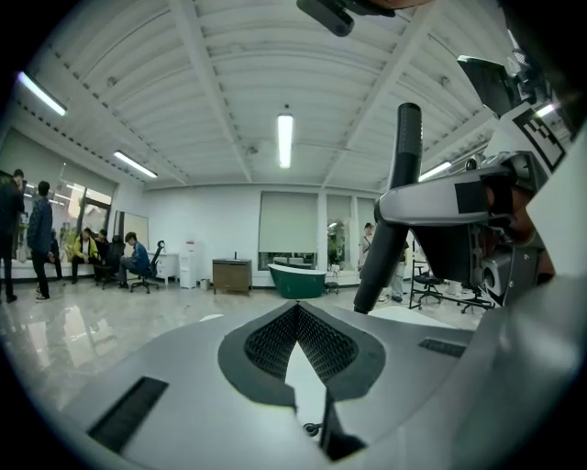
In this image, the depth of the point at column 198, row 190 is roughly 3.237 m.
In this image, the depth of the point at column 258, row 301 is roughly 2.452 m.
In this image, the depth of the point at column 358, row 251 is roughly 3.489 m.
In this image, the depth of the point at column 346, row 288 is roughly 3.289 m.
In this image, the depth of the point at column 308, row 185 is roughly 3.618 m.
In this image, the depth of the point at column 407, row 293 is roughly 2.422 m.
